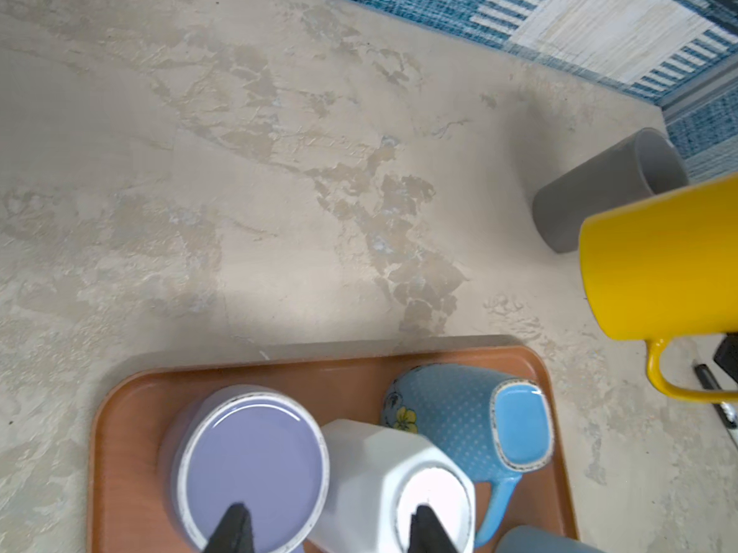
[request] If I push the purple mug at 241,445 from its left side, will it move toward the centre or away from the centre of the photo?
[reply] Toward the centre
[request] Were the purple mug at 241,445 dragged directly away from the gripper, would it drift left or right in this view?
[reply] Left
